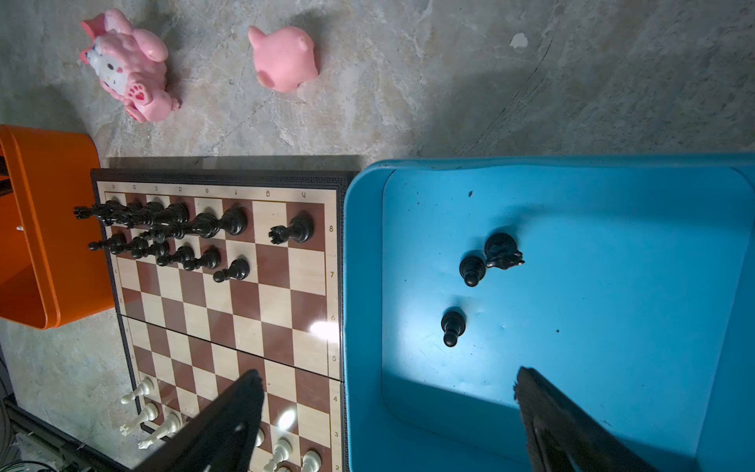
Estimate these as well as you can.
How far must the end effector move forward until its tips are level with the board located at (x=244, y=322)?
1. 0.06 m
2. 0.11 m
3. 0.03 m
-> 2
Tell me which way, left or right, the TCP should go for the blue tray located at (x=613, y=307).
1. right
2. left
-> 1
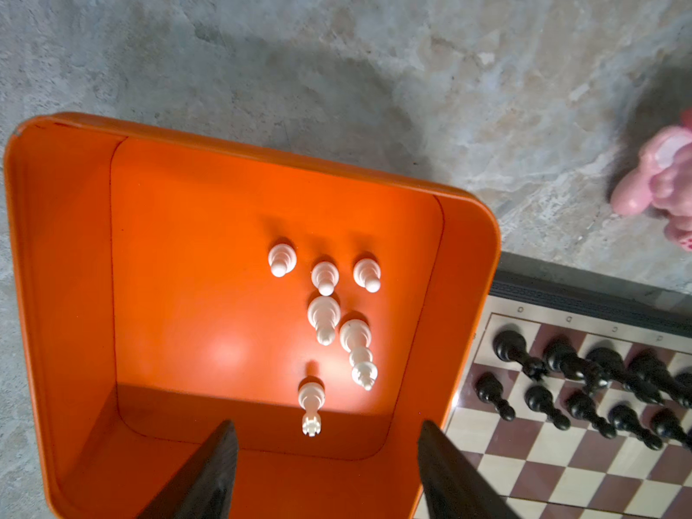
How far must the end effector move forward until its tips are level with the square orange plastic tray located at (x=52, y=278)?
1. 0.08 m
2. 0.03 m
3. 0.02 m
4. 0.05 m
-> 4
Tell me which way, left or right, the TCP should go for the square orange plastic tray.
1. right
2. left
-> 2
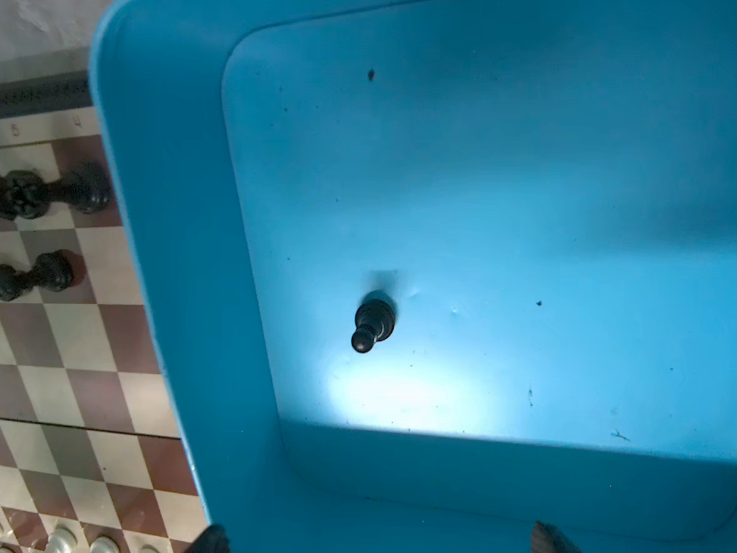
How far must the end effector move forward until its tips are level with the blue tray located at (x=163, y=264)?
1. 0.06 m
2. 0.27 m
3. 0.09 m
4. 0.16 m
-> 1
Tell me which way, left or right, the TCP should go for the blue tray located at (x=163, y=264).
1. left
2. right
-> 1
